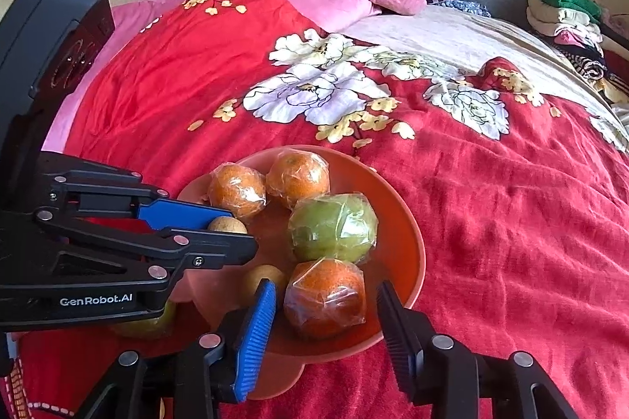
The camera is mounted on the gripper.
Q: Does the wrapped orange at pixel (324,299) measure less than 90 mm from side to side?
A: Yes.
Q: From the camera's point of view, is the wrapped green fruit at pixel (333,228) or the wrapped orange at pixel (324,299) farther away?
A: Comparing how far the wrapped orange at pixel (324,299) and the wrapped green fruit at pixel (333,228) are from the camera, the farther is the wrapped green fruit.
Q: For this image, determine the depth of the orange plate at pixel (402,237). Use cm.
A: From where the picture was taken, the orange plate at pixel (402,237) is about 15.5 cm away.
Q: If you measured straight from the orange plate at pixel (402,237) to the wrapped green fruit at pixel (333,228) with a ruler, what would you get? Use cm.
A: The direct distance between the orange plate at pixel (402,237) and the wrapped green fruit at pixel (333,228) works out to 4.2 cm.
